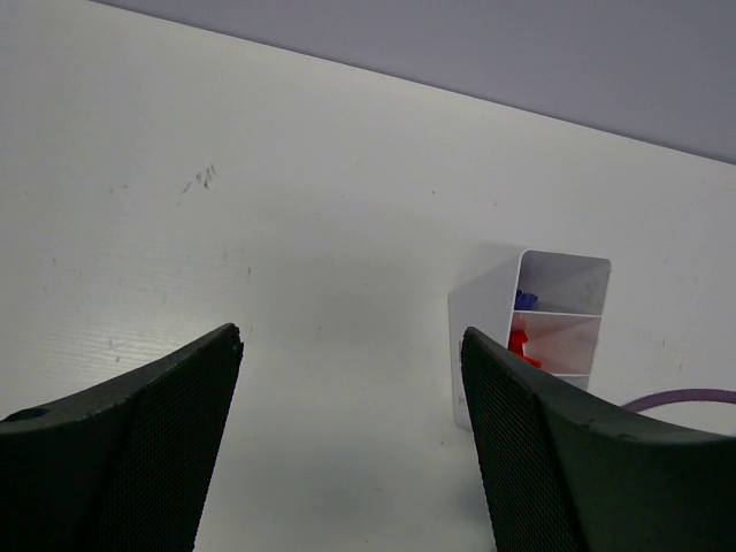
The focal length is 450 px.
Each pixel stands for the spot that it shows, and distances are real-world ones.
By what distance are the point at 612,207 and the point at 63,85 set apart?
642 millimetres

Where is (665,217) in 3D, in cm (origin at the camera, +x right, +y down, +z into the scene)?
(41.6, -8.5, 61.9)

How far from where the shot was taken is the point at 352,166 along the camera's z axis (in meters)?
0.490

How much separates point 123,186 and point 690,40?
597 millimetres

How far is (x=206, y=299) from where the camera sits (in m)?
0.409

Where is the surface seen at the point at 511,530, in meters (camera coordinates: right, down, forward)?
(0.031, 0.054, 0.096)

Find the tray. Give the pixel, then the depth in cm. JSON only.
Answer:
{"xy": [489, 316], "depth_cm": 39.9}

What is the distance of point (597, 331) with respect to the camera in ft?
1.306

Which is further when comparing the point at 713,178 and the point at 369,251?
the point at 713,178

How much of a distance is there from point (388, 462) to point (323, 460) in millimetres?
61

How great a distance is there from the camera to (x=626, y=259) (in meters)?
0.576

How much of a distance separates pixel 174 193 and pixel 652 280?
583 mm

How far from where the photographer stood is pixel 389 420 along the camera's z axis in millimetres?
430

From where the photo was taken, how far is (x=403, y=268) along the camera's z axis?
476mm

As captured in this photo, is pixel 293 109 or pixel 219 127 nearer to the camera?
pixel 219 127

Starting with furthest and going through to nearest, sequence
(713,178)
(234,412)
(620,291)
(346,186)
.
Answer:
(713,178) > (620,291) > (346,186) > (234,412)

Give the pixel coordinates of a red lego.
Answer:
(518, 343)

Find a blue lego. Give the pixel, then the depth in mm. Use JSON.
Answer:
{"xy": [526, 299], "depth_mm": 437}

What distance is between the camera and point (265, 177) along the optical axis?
17.97 inches

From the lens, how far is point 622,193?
605 mm
